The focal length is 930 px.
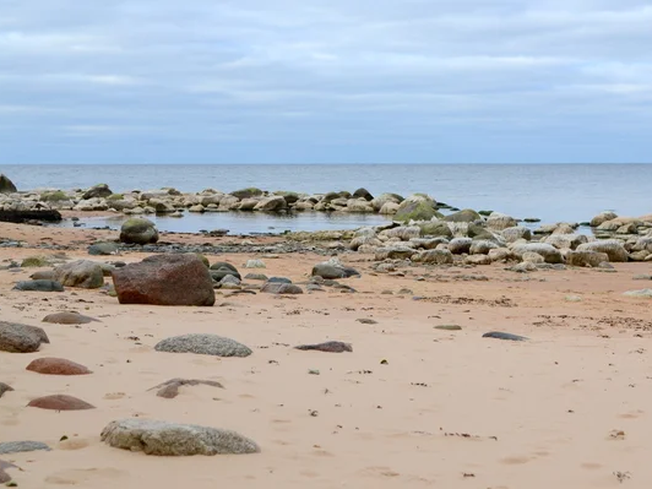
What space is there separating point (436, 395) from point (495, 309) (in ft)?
19.7

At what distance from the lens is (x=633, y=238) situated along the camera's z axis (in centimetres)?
2918

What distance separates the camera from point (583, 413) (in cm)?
632

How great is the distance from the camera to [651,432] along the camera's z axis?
5.88 meters

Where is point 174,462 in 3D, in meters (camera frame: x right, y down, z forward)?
(-0.77, 1.11, 4.79)

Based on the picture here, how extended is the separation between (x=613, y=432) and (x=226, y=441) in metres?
2.47

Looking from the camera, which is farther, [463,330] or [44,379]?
[463,330]

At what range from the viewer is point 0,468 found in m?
4.36

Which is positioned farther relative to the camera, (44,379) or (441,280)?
(441,280)

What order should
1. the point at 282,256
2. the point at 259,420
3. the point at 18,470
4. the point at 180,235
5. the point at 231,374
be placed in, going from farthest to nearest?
the point at 180,235
the point at 282,256
the point at 231,374
the point at 259,420
the point at 18,470

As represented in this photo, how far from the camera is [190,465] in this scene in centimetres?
476

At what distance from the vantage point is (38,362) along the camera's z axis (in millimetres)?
6777

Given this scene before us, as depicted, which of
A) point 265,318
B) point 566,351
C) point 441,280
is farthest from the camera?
point 441,280

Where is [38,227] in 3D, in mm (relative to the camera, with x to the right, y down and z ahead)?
(-8983, -536, 29352)

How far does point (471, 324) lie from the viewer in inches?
429

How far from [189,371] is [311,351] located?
145 cm

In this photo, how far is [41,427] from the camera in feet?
17.6

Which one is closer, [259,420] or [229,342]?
[259,420]

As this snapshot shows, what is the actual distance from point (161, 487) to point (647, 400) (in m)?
3.92

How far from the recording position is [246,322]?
387 inches

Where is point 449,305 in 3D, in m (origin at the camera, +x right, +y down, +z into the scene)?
(1.69, 0.84, 12.80)

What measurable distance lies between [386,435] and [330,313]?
5753 mm

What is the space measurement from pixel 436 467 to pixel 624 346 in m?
5.01
